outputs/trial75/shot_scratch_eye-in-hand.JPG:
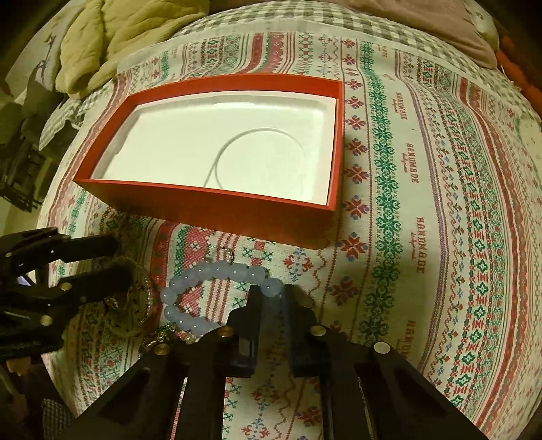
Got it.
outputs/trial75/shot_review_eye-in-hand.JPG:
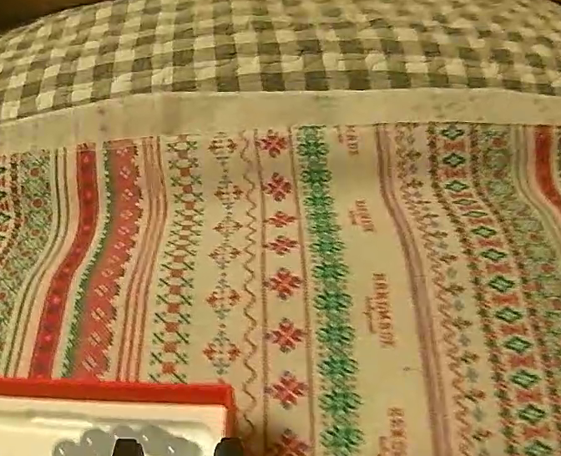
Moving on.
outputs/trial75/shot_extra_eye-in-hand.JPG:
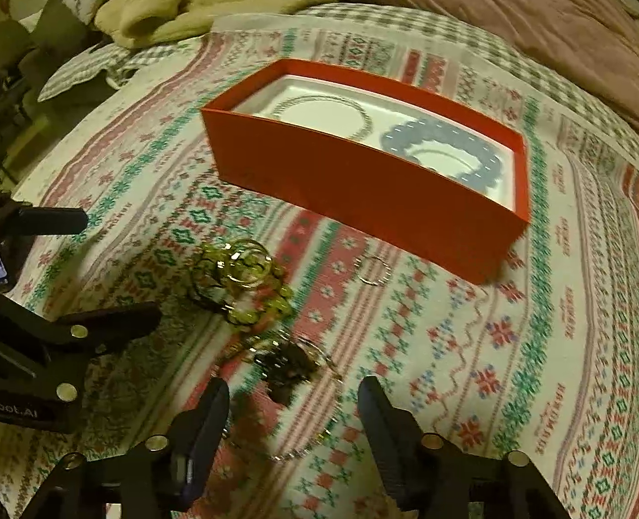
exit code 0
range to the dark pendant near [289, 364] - 13.1cm
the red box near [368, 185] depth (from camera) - 14.6cm
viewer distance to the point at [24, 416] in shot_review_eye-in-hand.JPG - 18.1cm
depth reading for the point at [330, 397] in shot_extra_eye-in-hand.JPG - 12.6cm
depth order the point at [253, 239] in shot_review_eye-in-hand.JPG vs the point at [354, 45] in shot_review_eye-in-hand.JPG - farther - the point at [354, 45] in shot_review_eye-in-hand.JPG
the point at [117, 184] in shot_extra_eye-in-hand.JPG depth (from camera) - 20.6cm
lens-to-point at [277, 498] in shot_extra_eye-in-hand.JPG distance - 9.8cm
